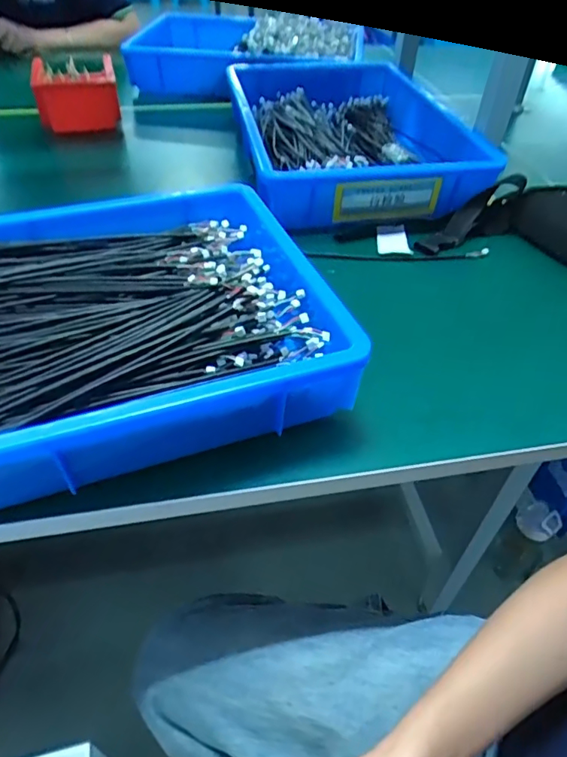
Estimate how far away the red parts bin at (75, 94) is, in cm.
88.2
